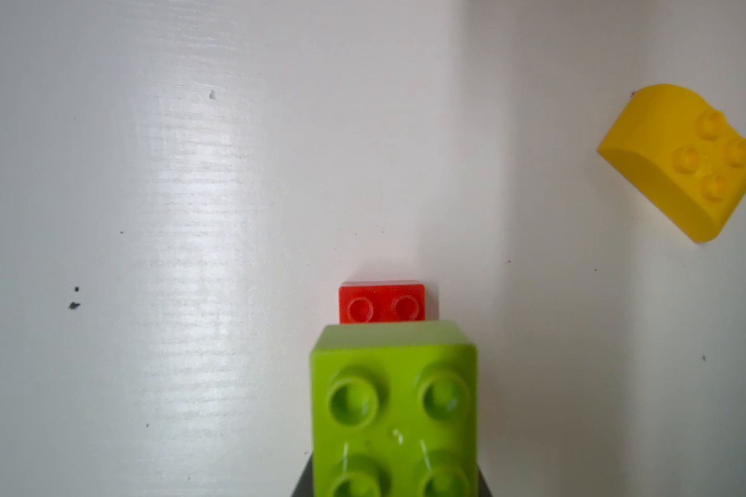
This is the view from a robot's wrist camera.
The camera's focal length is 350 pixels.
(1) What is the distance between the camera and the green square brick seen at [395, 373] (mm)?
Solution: 66 mm
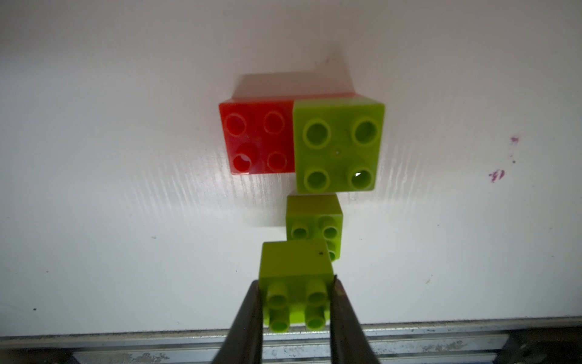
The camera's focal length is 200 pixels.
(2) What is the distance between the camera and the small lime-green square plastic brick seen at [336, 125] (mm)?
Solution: 73 mm
